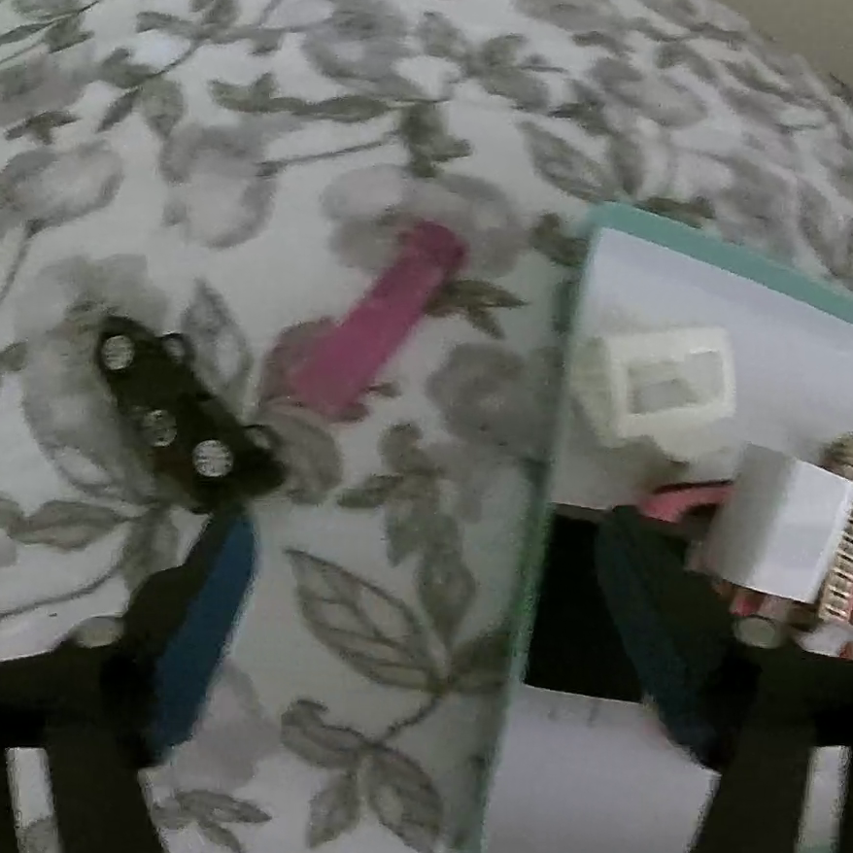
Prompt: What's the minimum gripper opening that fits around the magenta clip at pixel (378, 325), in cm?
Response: 2.0 cm.

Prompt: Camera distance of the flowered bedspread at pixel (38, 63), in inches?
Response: 9.0 in.

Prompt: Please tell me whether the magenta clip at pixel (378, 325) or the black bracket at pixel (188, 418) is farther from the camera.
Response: The magenta clip.

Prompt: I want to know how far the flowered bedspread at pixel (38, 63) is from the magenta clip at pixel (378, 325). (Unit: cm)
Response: 22.8 cm.

